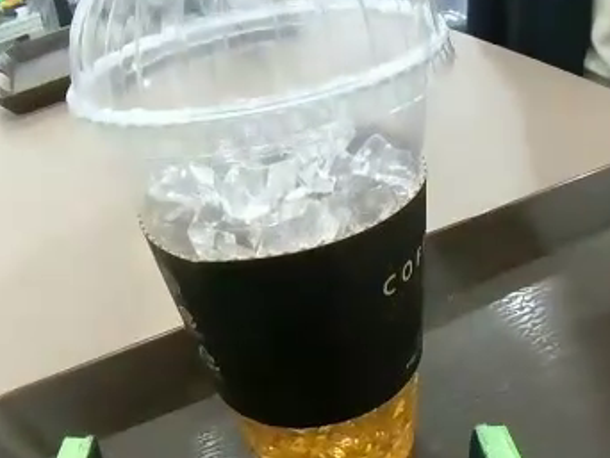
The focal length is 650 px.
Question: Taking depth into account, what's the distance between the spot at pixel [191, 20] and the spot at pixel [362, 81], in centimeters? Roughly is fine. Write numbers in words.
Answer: four centimetres

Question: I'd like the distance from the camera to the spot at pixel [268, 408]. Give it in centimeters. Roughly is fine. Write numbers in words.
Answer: seventeen centimetres

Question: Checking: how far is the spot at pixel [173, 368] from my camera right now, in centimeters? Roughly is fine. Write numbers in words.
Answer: twenty-six centimetres

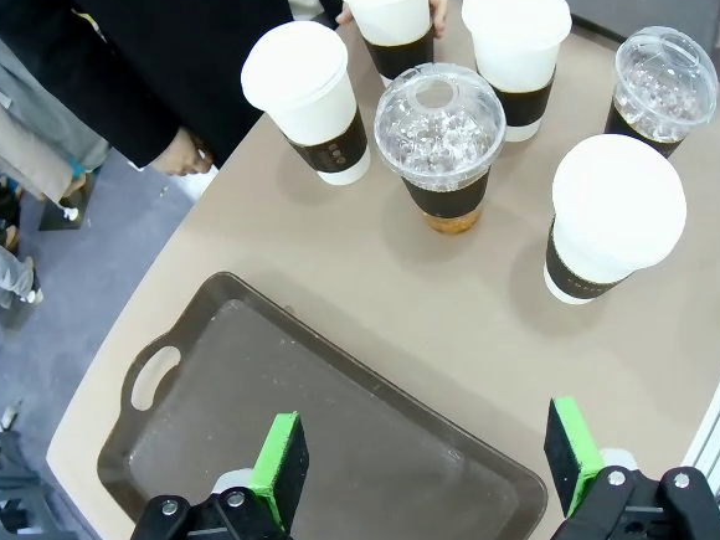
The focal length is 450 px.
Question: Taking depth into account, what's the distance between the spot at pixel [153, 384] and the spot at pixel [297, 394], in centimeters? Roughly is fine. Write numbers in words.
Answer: eighteen centimetres

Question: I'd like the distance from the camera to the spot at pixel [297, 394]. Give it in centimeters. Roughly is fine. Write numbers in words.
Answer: forty-one centimetres

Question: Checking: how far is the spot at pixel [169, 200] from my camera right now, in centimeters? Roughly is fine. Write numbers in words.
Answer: one hundred sixty-five centimetres

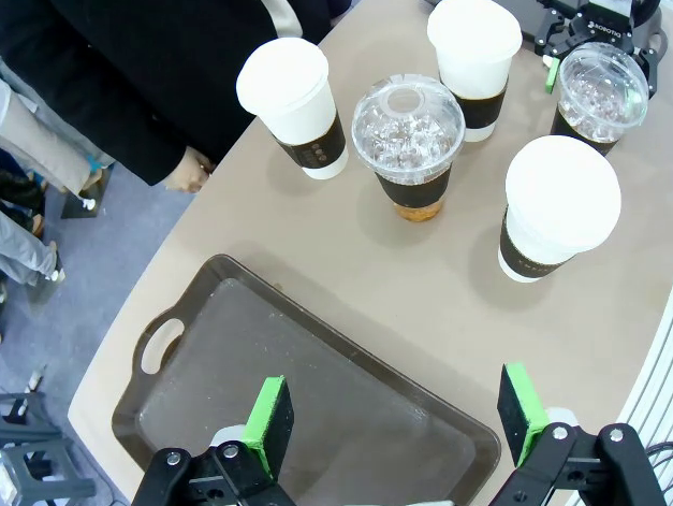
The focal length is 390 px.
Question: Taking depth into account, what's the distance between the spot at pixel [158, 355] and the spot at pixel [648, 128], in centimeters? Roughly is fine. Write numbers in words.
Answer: seventy-two centimetres

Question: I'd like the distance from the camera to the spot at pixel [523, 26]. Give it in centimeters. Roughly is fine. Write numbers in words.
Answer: forty-seven centimetres

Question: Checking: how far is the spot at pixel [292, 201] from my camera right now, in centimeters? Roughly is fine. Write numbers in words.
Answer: forty-seven centimetres

